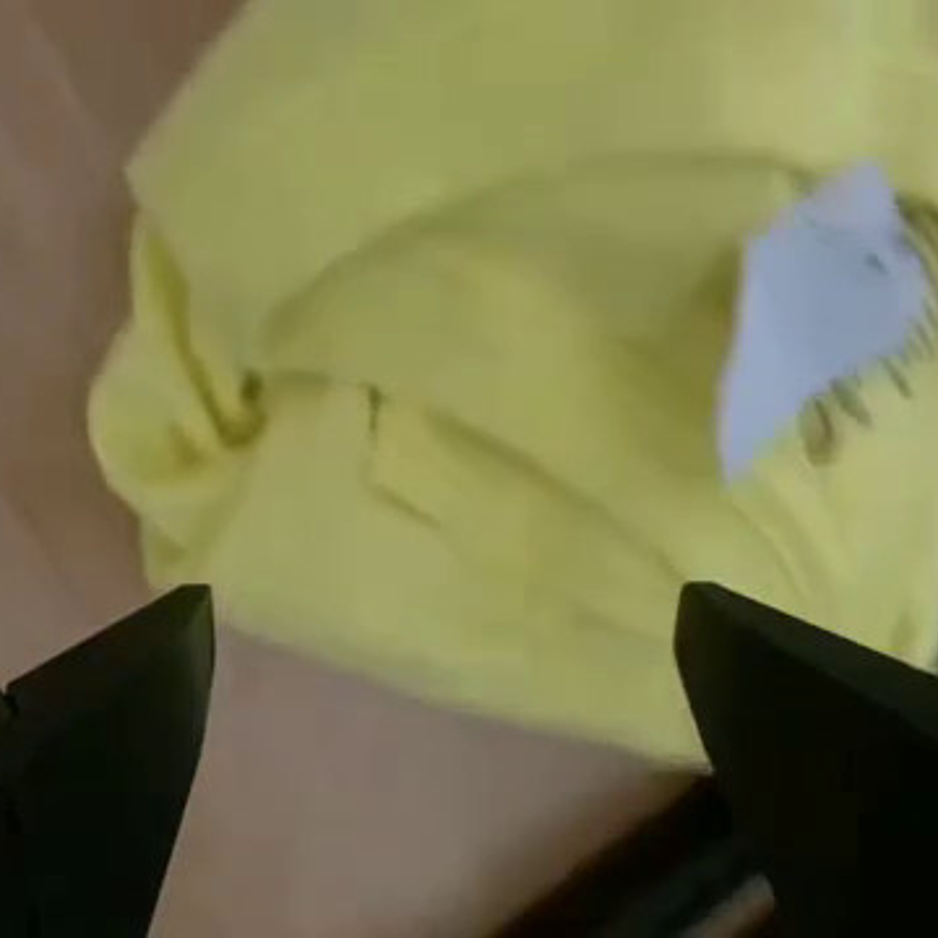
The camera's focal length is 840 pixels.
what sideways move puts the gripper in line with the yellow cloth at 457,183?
0.2 inches to the right

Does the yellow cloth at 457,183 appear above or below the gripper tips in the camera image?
above

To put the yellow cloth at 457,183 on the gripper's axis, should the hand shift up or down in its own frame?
up

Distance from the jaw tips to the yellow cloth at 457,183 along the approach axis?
2.0 inches

